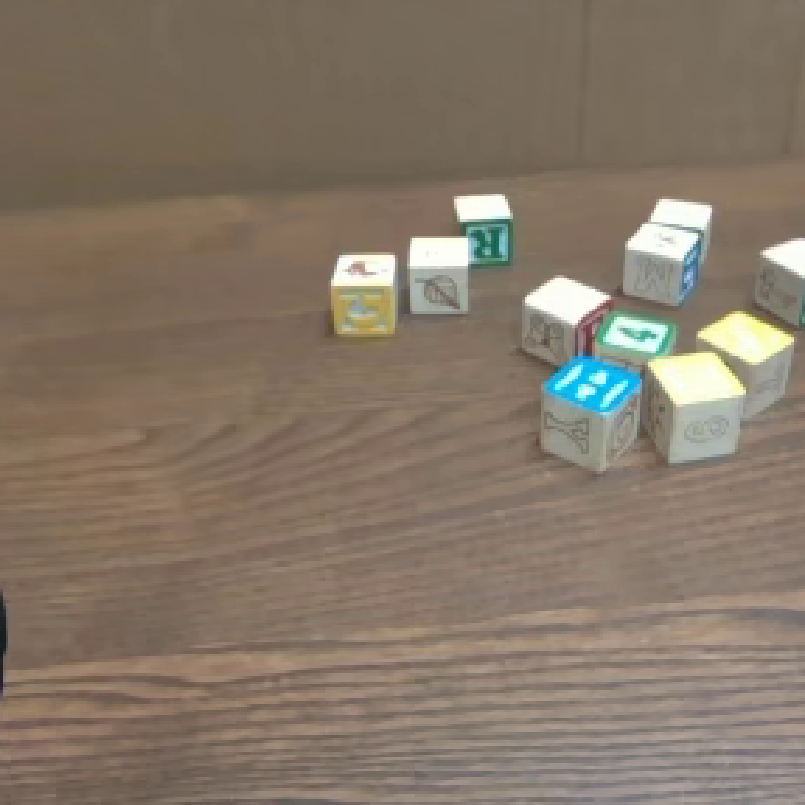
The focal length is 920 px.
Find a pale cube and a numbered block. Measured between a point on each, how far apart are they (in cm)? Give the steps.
Pale cube: pixel (755, 346), depth ≈ 38.2 cm
Numbered block: pixel (691, 385), depth ≈ 35.9 cm
Difference in the image plane ≈ 3.7 cm
Depth difference = 38.2 - 35.9 = 2.3 cm
Straight-line distance = sqrt(difference in the image plane^2 + depth difference^2) = sqrt(3.7^2 + 2.3^2) = 4.4 cm
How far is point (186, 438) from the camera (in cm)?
39.3
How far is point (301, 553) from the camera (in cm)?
33.1
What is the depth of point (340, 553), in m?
0.33
